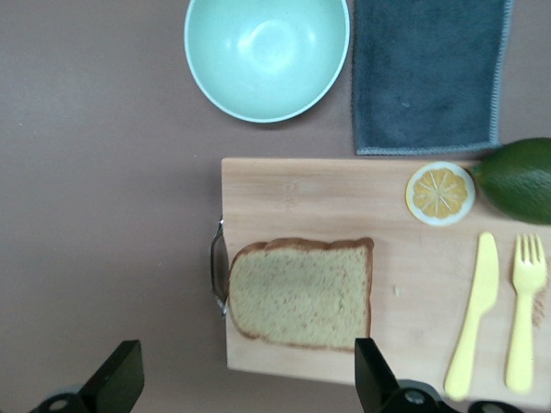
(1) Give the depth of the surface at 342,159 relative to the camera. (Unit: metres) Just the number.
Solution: 0.346
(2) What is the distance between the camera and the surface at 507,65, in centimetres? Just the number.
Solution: 30.5
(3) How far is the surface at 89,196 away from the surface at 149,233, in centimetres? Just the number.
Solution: 8.1
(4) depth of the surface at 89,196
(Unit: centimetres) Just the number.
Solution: 40.4
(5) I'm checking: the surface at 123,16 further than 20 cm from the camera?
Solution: yes
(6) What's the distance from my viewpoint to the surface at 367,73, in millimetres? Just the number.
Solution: 322
